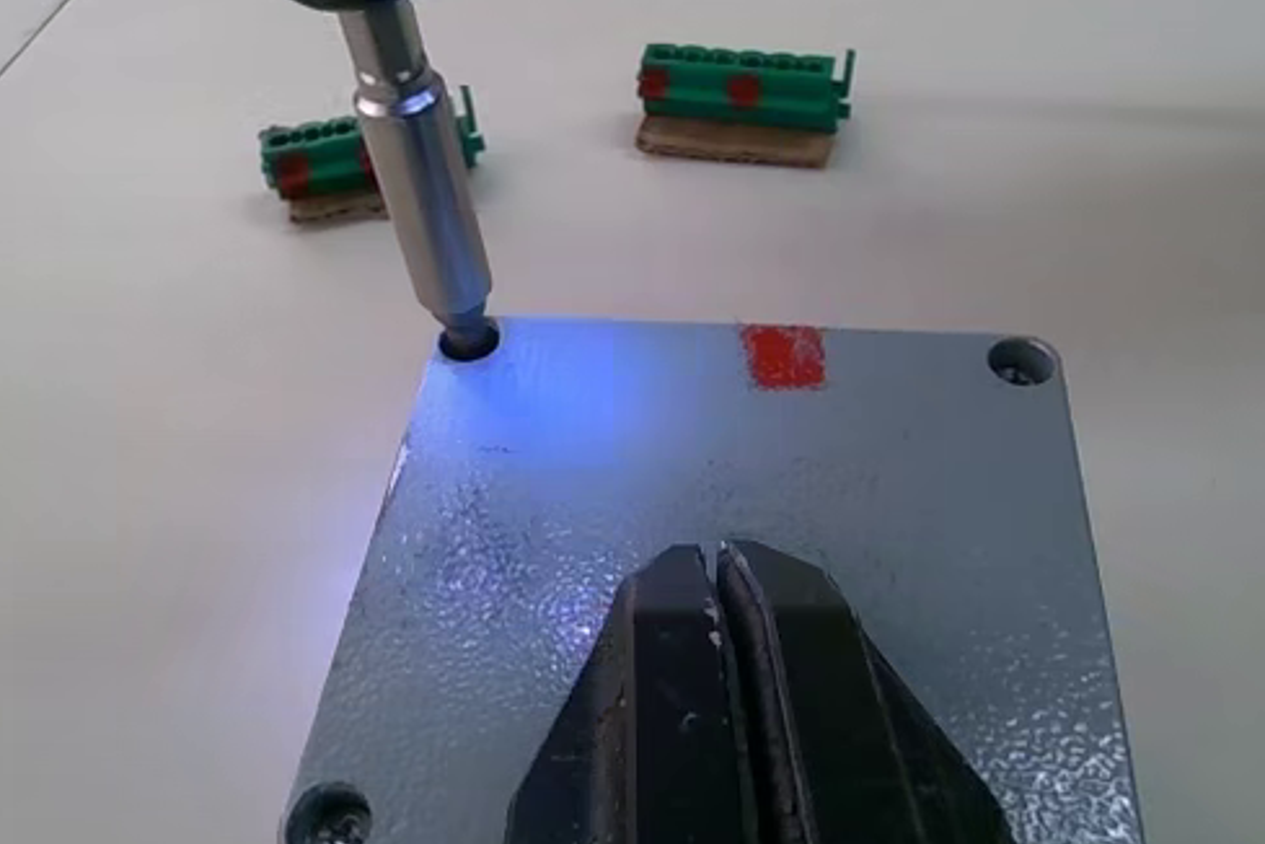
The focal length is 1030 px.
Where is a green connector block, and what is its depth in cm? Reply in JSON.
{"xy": [697, 84], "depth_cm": 23.0}
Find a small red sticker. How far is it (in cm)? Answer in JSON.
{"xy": [782, 355], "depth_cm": 12.4}
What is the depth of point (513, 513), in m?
0.11
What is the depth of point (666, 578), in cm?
9.4
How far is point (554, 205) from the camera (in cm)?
23.4
